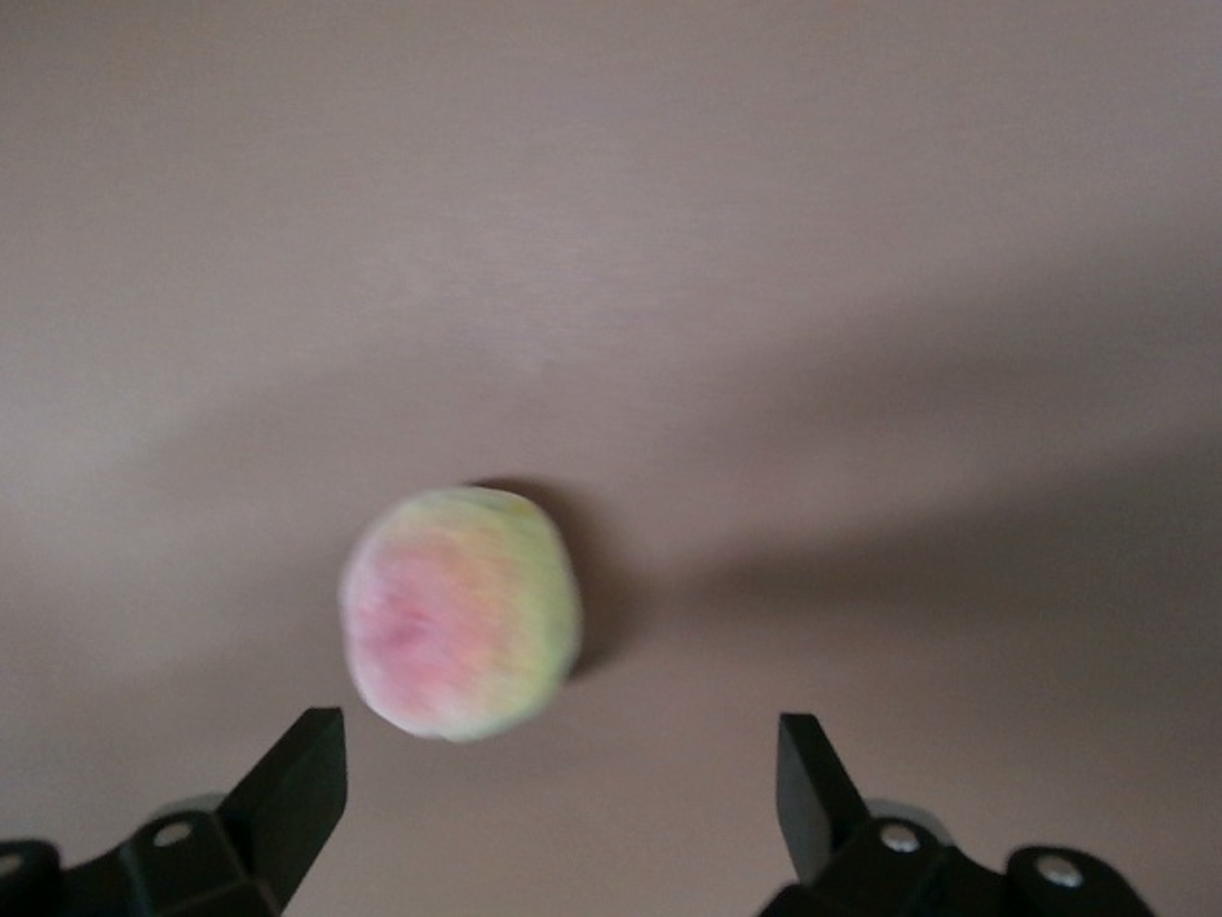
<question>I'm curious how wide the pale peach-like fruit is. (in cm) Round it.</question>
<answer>7</answer>
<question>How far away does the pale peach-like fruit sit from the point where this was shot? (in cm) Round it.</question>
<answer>21</answer>
